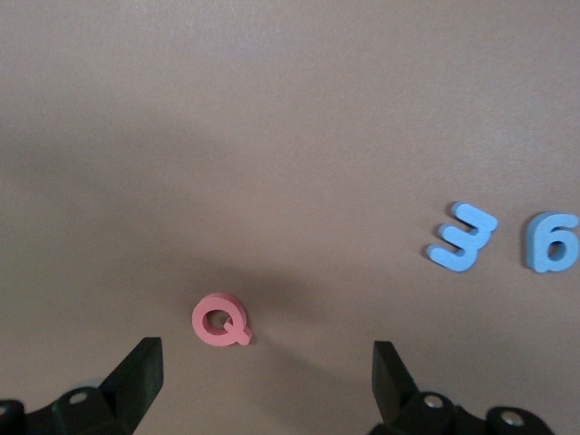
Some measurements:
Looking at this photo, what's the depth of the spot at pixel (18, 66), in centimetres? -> From the viewpoint of this photo, the spot at pixel (18, 66) is 20 cm away.
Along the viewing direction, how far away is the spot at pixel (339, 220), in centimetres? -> Looking through the camera, the spot at pixel (339, 220) is about 21 cm away.
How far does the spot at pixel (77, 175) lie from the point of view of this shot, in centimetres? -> The camera sees the spot at pixel (77, 175) at a depth of 21 cm.
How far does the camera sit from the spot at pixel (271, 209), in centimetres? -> The distance between the lens and the spot at pixel (271, 209) is 21 cm.
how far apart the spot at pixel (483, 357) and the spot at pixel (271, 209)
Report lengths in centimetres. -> The vector from the spot at pixel (483, 357) to the spot at pixel (271, 209) has a length of 16 cm.
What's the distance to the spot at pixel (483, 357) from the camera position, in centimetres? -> From where the picture was taken, the spot at pixel (483, 357) is about 22 cm away.
